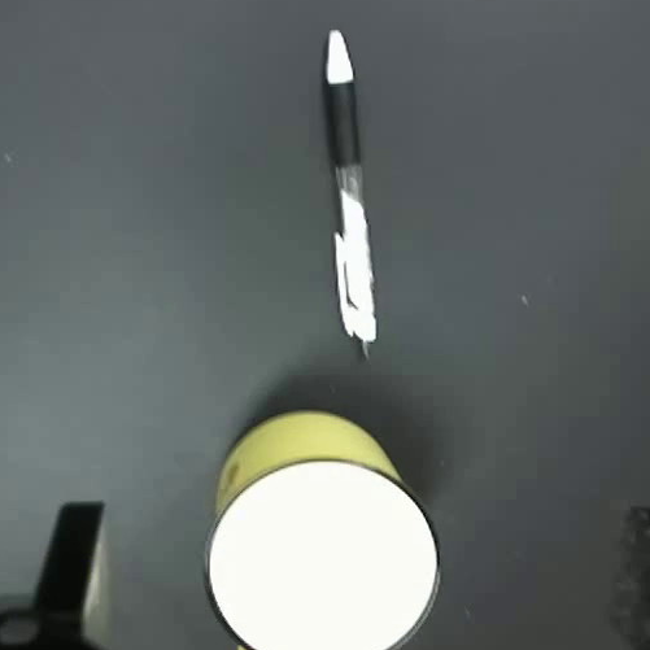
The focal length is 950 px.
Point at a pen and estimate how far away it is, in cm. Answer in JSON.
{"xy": [354, 273], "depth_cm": 43.5}
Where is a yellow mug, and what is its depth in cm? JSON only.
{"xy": [319, 541], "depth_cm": 38.6}
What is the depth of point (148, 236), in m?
0.440
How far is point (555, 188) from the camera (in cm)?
42.6
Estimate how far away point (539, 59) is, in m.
0.410
